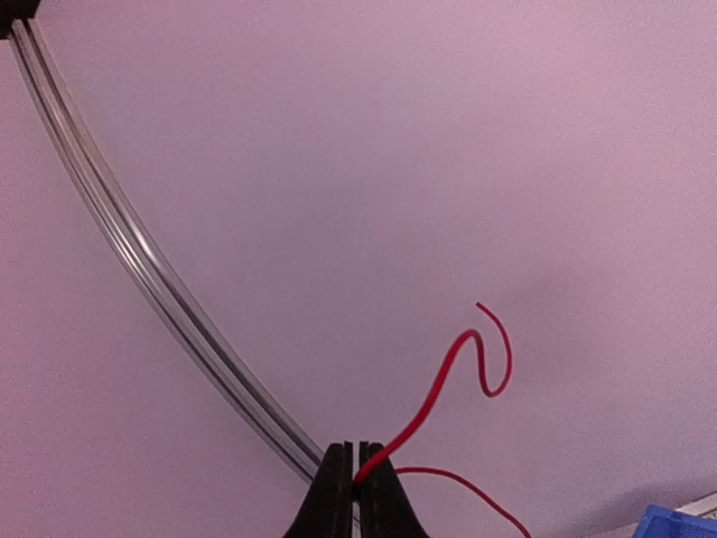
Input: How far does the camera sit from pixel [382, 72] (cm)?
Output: About 23.4 cm.
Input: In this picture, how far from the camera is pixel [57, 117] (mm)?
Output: About 319 mm.
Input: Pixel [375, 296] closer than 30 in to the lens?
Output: Yep.
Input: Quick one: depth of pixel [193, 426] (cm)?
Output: About 34.2 cm.
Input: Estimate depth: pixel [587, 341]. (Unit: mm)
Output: About 261 mm.
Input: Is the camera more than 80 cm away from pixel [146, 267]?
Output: Nope.
